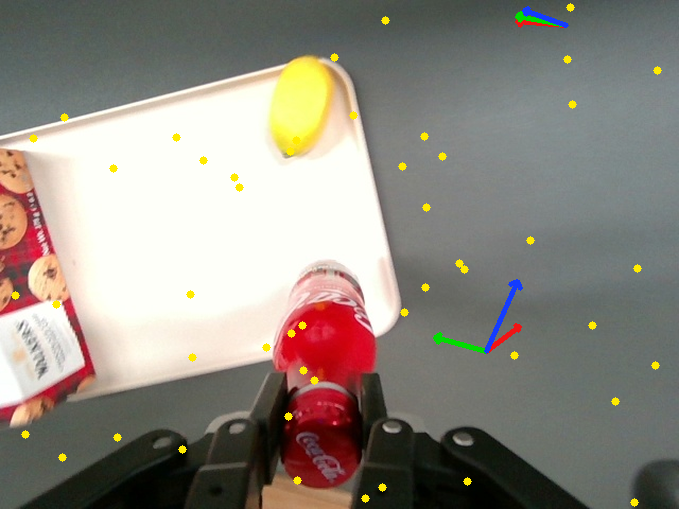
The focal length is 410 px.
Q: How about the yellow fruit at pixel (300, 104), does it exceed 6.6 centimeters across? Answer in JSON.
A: {"value": false}
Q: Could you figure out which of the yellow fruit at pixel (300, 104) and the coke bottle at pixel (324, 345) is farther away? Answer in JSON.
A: {"value": "yellow fruit"}
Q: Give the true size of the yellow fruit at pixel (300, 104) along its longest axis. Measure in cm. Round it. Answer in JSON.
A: {"value_cm": 8}
